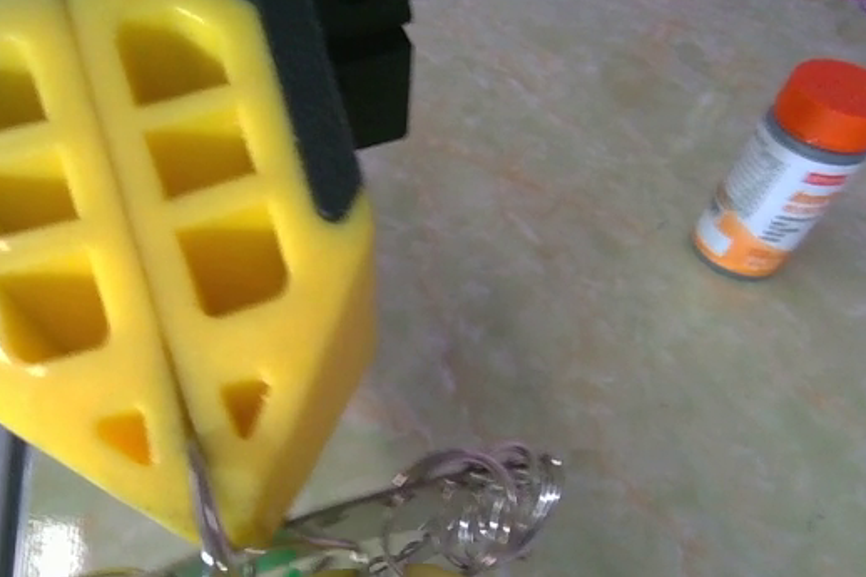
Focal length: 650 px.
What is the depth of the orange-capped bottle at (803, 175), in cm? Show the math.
Physical size ≈ 4.8 cm
Opposite edges: (751, 140), (833, 195)
Apparent size = √((833 - 751)² + (195 - 140)²) = 99 px
Depth = focal length · physical size / apparent size = 650 · 4.8 / 99 = 31.5 cm
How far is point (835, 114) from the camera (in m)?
0.294
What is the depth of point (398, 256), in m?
0.369
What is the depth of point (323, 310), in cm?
6.9
